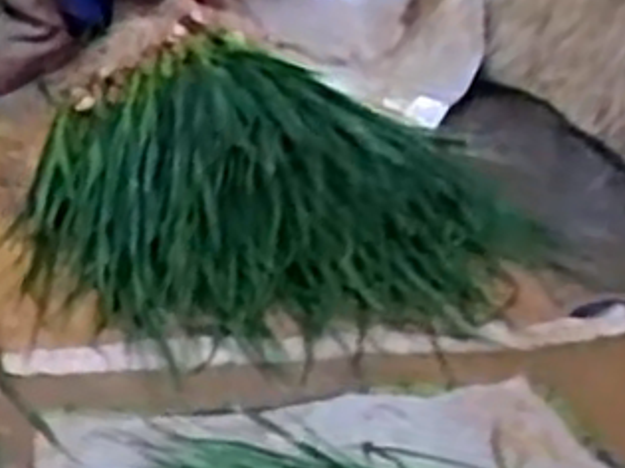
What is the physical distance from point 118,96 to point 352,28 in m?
0.51

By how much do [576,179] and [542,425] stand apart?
1.522 ft

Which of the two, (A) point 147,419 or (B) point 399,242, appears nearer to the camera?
(A) point 147,419

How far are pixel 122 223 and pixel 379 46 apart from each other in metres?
0.74

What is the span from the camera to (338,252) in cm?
153.5

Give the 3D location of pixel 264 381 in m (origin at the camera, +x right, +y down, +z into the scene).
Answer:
(-0.049, 0.151, 1.411)

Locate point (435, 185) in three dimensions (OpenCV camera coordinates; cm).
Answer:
(14.9, -5.9, 167.8)

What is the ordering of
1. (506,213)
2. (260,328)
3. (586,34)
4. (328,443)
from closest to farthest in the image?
1. (328,443)
2. (260,328)
3. (506,213)
4. (586,34)

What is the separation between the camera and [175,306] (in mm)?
1484

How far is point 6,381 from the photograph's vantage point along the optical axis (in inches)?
53.35

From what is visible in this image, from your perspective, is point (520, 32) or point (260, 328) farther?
point (520, 32)

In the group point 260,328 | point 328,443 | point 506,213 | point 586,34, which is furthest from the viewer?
point 586,34

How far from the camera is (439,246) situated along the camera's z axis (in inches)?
63.08

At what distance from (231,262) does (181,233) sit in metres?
0.07

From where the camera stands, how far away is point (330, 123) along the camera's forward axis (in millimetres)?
1641

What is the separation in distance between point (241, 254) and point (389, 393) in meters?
0.26

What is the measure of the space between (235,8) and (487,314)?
2.341 feet

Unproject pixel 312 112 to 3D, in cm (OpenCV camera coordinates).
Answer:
(0.0, -14.4, 162.1)

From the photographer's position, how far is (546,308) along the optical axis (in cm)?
159.6

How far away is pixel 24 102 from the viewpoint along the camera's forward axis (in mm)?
1895

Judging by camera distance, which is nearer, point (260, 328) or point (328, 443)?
point (328, 443)

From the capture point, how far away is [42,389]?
1.35 metres

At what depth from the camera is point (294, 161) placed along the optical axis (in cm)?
155.5
